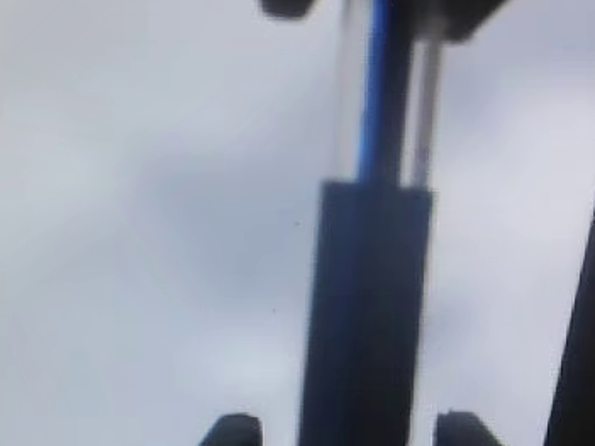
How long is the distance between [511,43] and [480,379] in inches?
5.32

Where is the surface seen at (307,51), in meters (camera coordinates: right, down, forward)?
(0.004, -0.069, 0.342)

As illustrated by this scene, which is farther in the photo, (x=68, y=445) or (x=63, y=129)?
(x=63, y=129)

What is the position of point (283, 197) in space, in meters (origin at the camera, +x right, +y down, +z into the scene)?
(-0.005, -0.010, 0.331)

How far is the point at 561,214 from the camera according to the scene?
322 millimetres

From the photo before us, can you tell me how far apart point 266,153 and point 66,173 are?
80mm

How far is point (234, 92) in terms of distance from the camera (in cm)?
34.1

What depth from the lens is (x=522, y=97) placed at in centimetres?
33.2

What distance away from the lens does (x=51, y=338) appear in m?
0.326

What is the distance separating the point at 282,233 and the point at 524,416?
0.380 feet

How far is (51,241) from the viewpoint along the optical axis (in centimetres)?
33.4

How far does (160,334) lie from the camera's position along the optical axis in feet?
1.061

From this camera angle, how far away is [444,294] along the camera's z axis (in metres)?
0.319

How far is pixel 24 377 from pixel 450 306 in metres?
0.166

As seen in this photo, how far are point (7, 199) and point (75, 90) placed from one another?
0.051 meters

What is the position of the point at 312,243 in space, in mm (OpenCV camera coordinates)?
(6, 8, 327)

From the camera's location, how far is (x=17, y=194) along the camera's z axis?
339mm

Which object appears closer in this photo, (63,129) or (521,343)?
(521,343)

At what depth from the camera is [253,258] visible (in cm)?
32.7

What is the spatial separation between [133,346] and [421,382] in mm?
112

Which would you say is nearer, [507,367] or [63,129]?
[507,367]
